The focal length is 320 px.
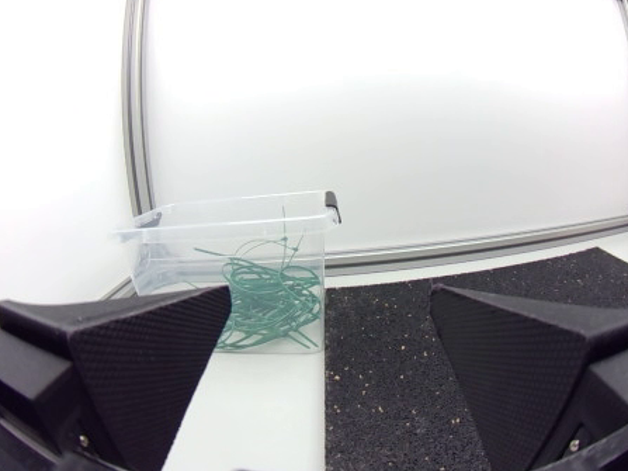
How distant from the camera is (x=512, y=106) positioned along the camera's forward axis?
55.3cm

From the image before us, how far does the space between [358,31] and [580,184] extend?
657 millimetres

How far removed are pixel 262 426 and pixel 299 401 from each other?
0.050 metres

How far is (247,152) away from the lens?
60.0 centimetres

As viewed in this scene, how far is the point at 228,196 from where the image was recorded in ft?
2.052

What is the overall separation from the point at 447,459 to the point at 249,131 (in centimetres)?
59.7

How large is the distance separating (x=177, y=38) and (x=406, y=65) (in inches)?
18.97

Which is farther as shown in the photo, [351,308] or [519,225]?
[519,225]

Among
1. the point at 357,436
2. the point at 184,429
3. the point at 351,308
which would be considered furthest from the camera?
the point at 351,308

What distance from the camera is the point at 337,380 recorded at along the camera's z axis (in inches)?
12.12

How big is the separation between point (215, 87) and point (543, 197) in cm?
76.6

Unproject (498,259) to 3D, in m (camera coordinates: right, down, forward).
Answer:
(0.378, 0.056, 0.580)

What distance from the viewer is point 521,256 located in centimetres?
57.1

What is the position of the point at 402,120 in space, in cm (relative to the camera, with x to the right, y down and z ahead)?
(17.2, -22.3, 57.4)

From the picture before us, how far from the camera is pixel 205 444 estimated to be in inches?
9.34

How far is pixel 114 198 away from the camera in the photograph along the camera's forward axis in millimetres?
530

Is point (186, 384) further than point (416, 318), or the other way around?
point (416, 318)

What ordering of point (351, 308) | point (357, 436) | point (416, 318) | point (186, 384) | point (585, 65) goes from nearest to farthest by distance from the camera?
point (186, 384), point (357, 436), point (416, 318), point (351, 308), point (585, 65)

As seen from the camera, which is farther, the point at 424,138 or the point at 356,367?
the point at 424,138

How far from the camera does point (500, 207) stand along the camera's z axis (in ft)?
2.015

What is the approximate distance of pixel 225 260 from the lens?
334 millimetres

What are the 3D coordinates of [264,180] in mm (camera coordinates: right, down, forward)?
(-97, -107, 615)

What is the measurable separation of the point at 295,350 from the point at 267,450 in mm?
155
